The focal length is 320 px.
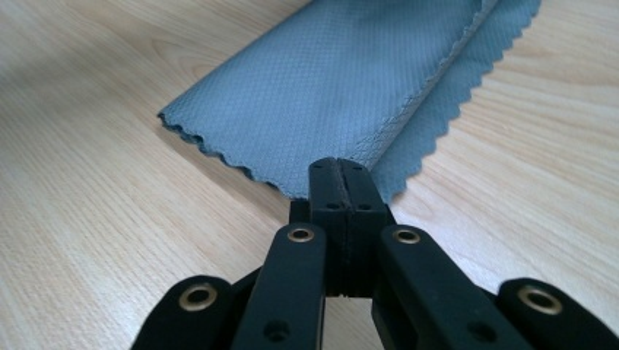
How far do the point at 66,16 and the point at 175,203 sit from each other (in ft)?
0.67

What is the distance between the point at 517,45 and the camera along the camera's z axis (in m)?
0.18

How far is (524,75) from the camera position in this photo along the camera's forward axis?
16.6 centimetres

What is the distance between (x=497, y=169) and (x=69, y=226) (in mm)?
182

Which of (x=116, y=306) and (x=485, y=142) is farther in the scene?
(x=485, y=142)

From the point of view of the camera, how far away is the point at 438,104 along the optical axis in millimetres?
135

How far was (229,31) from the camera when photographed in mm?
208

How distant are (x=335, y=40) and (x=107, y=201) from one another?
128mm

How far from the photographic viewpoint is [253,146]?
0.12 meters

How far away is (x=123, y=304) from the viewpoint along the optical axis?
0.369ft

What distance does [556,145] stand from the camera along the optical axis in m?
0.14

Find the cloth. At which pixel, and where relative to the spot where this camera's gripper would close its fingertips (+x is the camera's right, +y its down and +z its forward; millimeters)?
(343,88), offset (6, -43, 21)

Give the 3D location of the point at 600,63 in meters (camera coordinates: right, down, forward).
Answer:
(0.154, -0.059, 0.167)

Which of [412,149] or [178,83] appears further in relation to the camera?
[178,83]

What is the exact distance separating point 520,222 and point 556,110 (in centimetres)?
6.9

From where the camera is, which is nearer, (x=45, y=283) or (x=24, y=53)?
(x=45, y=283)

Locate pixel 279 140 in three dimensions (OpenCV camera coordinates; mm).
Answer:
(-11, -13, 118)

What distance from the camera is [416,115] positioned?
0.424 ft
